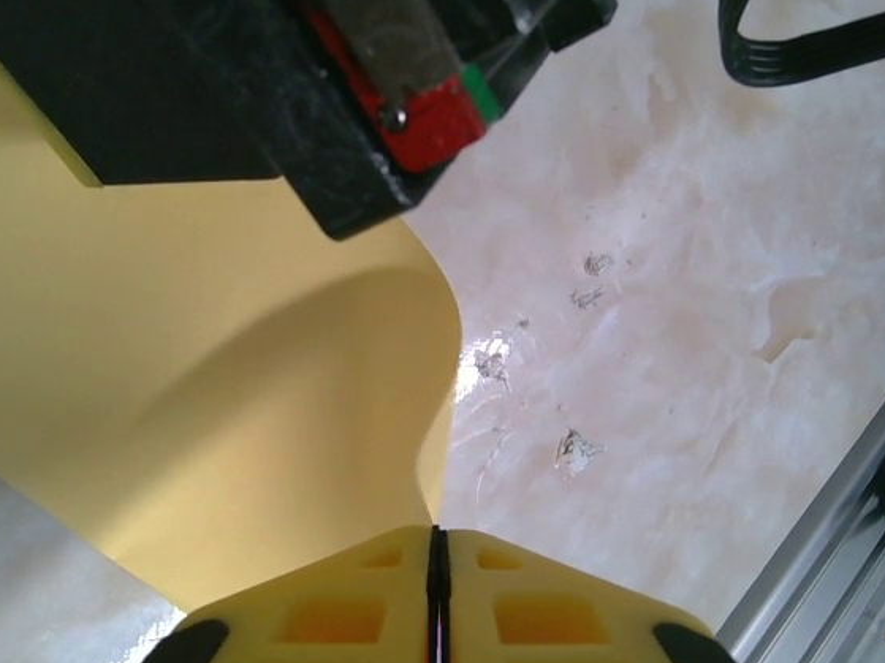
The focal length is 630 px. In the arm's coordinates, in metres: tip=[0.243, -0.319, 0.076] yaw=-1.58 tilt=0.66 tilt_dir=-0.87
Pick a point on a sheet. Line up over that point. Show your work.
Sheet: at (211, 405)
Spot straight below the gripper: (313, 468)
Offset right in the image: about -0.022 m
Offset up in the image: about 0.016 m
Image right, in the arm's axes = (cos(yaw), sin(yaw)) = (cos(-1.58), sin(-1.58)) = (-0.009, -1.000)
Image up, in the arm's axes = (-sin(yaw), cos(yaw)) = (1.000, -0.009)
Move = offset right * image right + offset up * image up = -0.022 * (-0.009, -1.000) + 0.016 * (1.000, -0.009) = (0.016, 0.022) m
Goal = tip + move = (0.243, -0.319) + (0.016, 0.022) = (0.259, -0.297) m
Distance to move = sqrt(0.016^2 + 0.022^2) = 0.027 m
Lined up before moving (within 0.02 m)? 0.027 >= 0.02, so no
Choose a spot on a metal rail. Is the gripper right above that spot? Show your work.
Metal rail: at (843, 534)
Spot straight below the gripper: (313, 468)
Offset right in the image: about 0.234 m
Offset up in the image: about -0.060 m
Image right, in the arm's axes = (cos(yaw), sin(yaw)) = (cos(-1.58), sin(-1.58)) = (-0.009, -1.000)
Image up, in the arm's axes = (-sin(yaw), cos(yaw)) = (1.000, -0.009)
Move = offset right * image right + offset up * image up = 0.234 * (-0.009, -1.000) + (-0.060) * (1.000, -0.009) = (-0.062, -0.233) m
Goal = tip + move = (0.243, -0.319) + (-0.062, -0.233) = (0.181, -0.552) m
Distance to move = sqrt((-0.062)^2 + (-0.233)^2) = 0.241 m
Lined up (within 0.02 m)? 0.241 >= 0.02, so no
